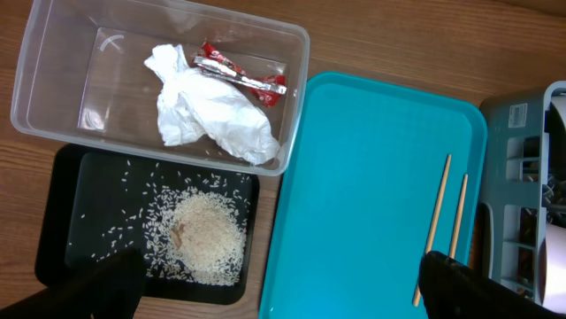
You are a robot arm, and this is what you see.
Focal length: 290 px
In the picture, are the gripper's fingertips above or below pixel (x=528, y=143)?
Below
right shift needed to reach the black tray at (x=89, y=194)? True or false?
False
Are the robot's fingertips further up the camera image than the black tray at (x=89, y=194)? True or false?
False
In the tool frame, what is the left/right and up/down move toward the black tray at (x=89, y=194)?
Left 27.9 centimeters, down 15.0 centimeters
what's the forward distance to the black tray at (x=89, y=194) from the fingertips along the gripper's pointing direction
27.2 centimeters
